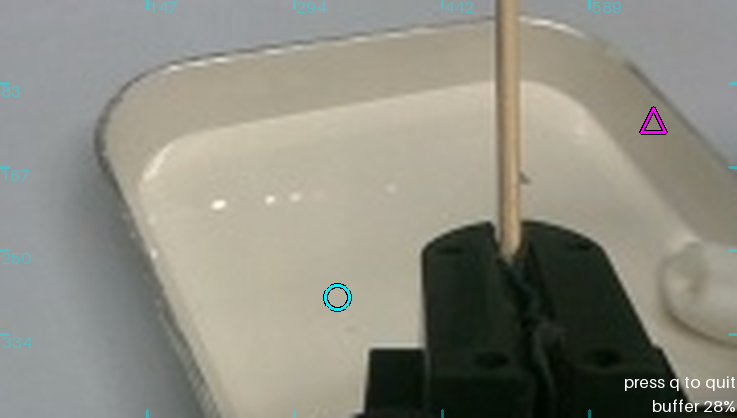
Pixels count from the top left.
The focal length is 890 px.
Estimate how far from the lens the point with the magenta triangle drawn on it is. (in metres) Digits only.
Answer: 0.248
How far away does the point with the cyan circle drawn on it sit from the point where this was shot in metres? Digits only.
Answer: 0.202
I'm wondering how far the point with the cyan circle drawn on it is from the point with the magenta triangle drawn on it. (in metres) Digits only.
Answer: 0.108
